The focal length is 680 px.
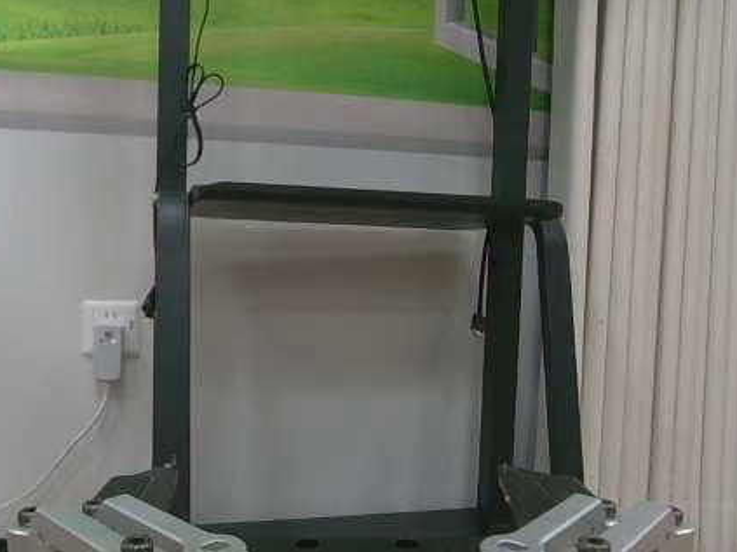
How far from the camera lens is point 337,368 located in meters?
1.115

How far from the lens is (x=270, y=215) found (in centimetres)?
90.9

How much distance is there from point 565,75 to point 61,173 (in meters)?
0.793

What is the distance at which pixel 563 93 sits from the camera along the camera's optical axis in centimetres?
113.1

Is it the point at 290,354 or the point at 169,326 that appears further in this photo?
the point at 290,354

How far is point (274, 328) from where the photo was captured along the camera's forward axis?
1.084 m

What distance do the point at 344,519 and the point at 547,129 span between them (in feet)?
2.415

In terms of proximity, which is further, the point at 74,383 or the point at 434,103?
the point at 434,103

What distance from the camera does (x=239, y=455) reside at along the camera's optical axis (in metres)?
1.069

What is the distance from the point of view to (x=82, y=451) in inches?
39.26

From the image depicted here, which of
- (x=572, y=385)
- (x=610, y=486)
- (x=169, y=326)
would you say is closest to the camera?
(x=169, y=326)

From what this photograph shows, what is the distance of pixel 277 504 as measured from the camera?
1.085 meters

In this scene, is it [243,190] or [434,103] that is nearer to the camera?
[243,190]

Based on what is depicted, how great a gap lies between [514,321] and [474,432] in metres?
0.233

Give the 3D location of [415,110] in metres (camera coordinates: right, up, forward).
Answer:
(0.075, 0.269, 1.147)

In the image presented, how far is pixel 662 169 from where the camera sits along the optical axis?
1.116 m

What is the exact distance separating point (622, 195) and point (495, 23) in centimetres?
35.5

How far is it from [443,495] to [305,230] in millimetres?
513

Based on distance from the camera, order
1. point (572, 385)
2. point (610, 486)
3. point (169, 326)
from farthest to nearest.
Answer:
point (610, 486) → point (572, 385) → point (169, 326)

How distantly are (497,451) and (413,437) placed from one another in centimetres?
14.5

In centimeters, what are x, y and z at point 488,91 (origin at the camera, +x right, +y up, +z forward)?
(19.5, 30.1, 116.2)

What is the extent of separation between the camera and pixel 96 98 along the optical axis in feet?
3.286

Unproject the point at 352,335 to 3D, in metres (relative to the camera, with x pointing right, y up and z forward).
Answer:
(-0.027, -0.099, 1.121)
